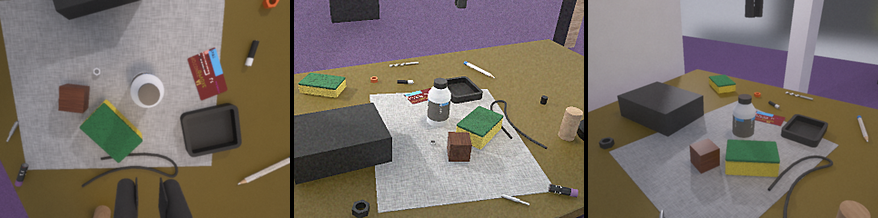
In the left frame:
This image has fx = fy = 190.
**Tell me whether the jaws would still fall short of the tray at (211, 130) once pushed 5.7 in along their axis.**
Yes.

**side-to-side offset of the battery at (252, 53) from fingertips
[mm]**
Right: 208 mm.

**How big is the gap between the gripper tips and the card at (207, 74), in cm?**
30.8 cm.

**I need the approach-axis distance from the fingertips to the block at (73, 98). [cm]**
23.2 cm.

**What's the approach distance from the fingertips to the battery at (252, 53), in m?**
0.264 m.

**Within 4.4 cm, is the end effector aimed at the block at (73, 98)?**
No.

